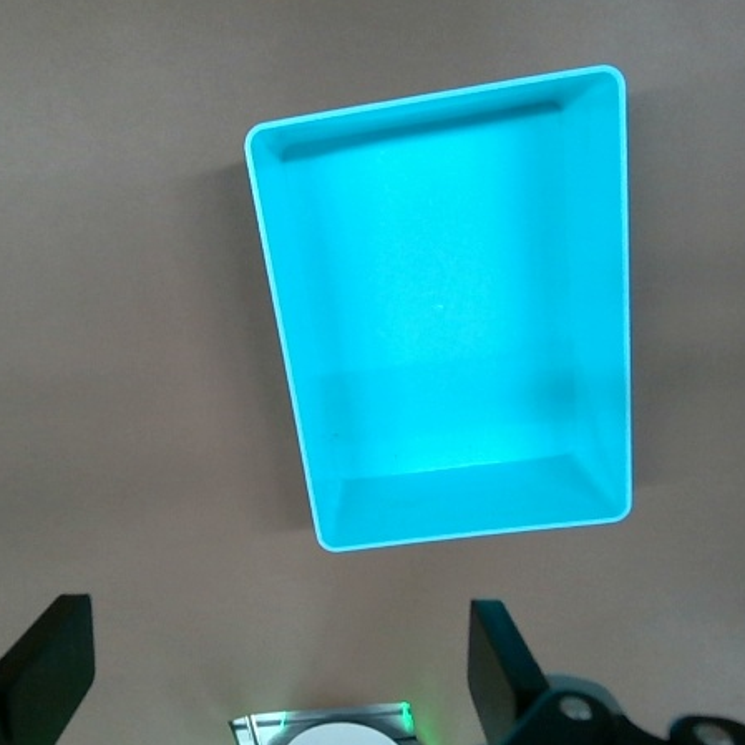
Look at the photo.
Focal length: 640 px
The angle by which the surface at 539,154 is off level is 1°.
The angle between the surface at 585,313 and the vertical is 4°.
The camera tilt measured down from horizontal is 72°.
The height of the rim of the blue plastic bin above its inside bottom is 3.9 inches.
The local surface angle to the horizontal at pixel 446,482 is 88°.
